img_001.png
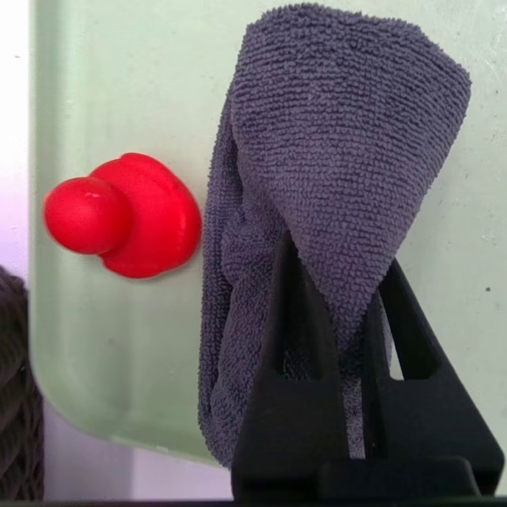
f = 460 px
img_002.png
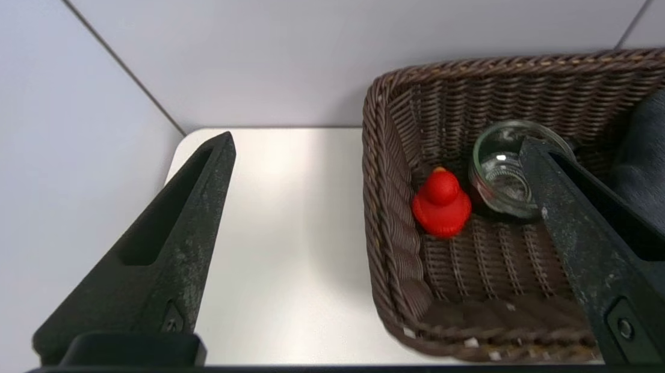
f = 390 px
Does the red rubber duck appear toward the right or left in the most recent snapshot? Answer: Right
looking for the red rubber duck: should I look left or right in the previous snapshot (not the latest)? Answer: Left
